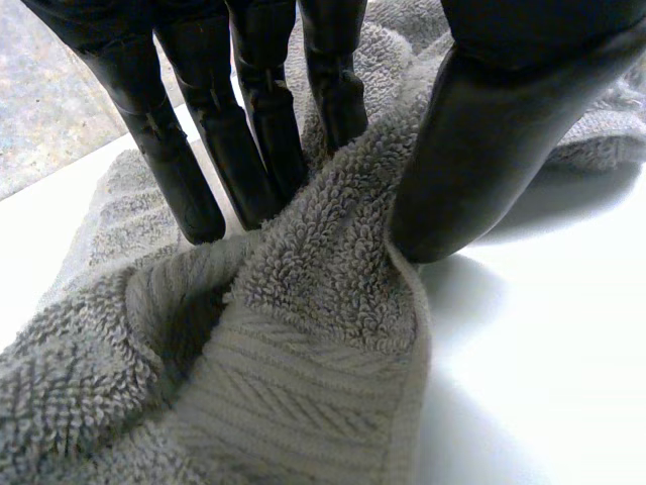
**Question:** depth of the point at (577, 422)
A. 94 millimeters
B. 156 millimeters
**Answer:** B. 156 millimeters

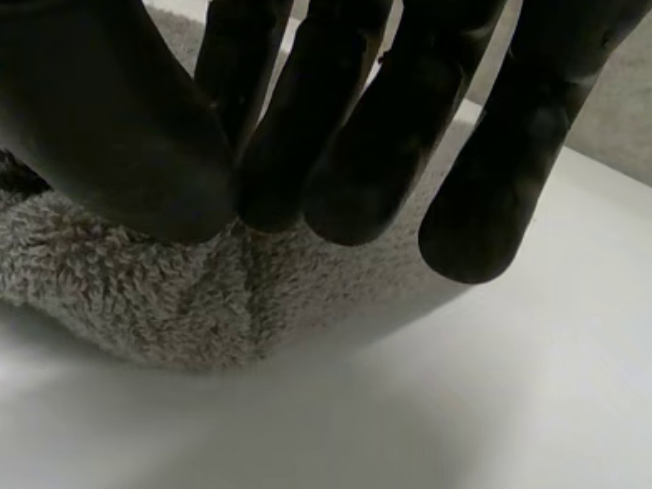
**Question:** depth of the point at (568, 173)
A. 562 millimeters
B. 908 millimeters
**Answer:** A. 562 millimeters

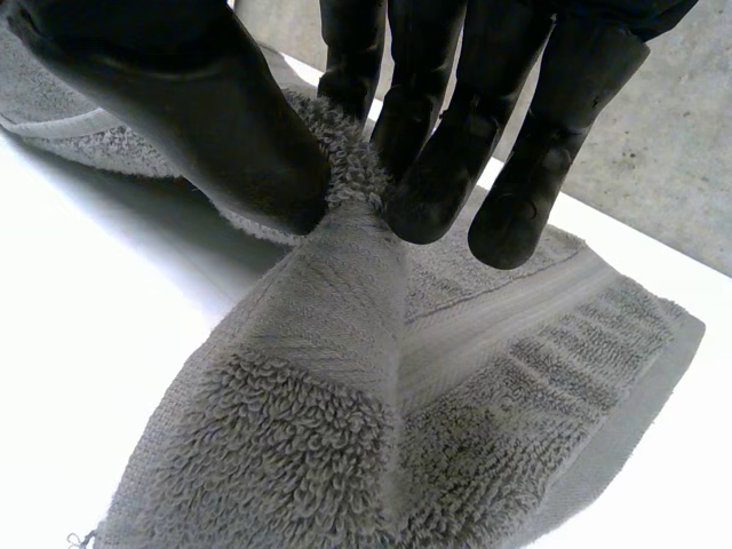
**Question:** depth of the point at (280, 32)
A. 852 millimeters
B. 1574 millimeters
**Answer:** A. 852 millimeters

